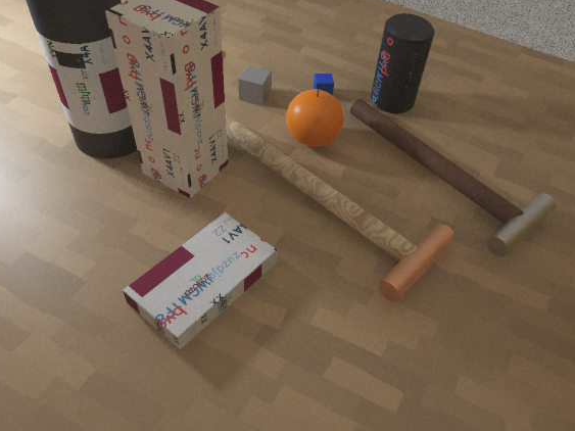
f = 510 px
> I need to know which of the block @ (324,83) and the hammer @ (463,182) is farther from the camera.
The block
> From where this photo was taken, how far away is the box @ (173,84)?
494 millimeters
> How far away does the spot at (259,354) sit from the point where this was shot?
486 millimeters
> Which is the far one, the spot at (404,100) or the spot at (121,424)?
The spot at (404,100)
